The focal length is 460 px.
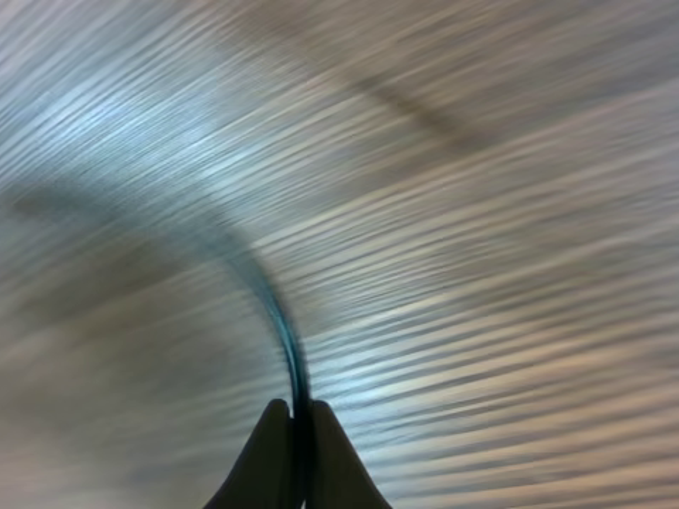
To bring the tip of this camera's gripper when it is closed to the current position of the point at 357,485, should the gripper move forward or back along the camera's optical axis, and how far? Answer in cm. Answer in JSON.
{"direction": "back", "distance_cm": 3.4}

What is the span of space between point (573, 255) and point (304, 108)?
79mm

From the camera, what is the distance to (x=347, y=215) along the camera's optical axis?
0.129m

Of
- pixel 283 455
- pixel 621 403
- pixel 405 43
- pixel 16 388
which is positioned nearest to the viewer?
pixel 283 455

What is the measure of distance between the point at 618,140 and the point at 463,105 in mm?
35

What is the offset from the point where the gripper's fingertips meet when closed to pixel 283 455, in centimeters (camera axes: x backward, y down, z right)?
(2.7, -0.5, 0.0)

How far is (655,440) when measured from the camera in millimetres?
139

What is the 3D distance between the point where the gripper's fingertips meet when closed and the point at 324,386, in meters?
0.063

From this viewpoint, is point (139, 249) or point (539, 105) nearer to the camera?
point (539, 105)

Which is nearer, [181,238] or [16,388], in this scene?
[181,238]

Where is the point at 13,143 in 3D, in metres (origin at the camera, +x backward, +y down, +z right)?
(-0.142, -0.037, -0.108)

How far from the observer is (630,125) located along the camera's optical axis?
107mm

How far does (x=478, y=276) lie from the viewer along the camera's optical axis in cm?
12.9

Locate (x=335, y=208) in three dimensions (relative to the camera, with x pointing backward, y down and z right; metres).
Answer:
(-0.129, -0.013, -0.001)

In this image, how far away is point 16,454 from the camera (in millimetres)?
217

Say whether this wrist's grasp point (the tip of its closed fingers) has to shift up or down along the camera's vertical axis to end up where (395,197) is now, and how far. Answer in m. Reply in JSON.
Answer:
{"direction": "up", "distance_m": 0.050}

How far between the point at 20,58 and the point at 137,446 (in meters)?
0.156

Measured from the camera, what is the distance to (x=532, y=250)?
0.123m

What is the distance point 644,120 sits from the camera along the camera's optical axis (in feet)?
0.348

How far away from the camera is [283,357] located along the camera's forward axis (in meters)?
0.155

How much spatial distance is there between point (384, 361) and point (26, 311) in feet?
0.467

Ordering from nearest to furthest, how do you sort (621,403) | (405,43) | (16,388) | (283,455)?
(283,455) < (405,43) < (621,403) < (16,388)

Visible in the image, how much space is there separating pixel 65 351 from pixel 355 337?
121 millimetres

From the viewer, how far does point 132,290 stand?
15.7cm

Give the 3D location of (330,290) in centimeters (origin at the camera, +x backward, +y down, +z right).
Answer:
(-14.0, 1.1, -0.3)

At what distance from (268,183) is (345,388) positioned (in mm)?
73
